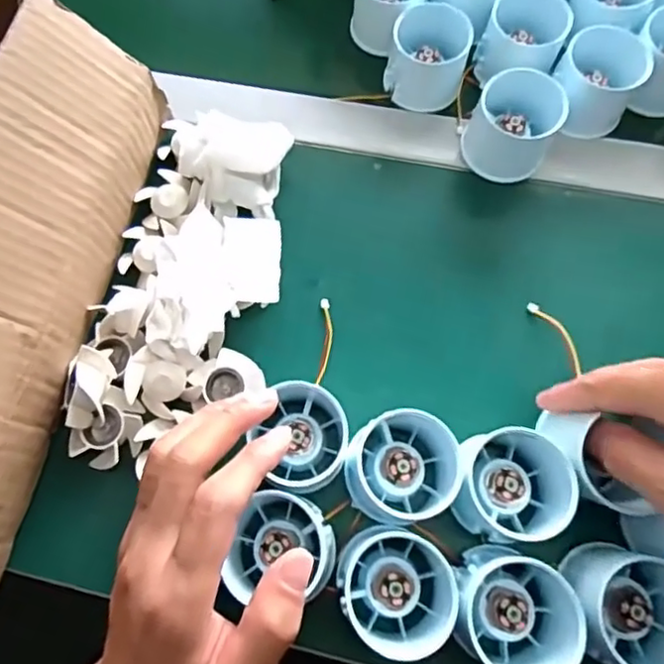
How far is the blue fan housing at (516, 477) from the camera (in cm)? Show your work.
Endpoints: (452, 503), (578, 503)
Actual span: about 6.5 cm
Span in the image = 578 - 452 = 126 px
Focal length: about 630 px
Depth = focal length * actual span / span in the image = 630 * 6.5 / 126 = 32.5 cm
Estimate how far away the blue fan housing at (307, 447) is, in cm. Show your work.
Endpoints: (299, 380), (299, 494)
Actual span: about 6.3 cm
Span in the image = 494 - 380 = 114 px
Depth = focal length * actual span / span in the image = 630 * 6.3 / 114 = 34.8 cm
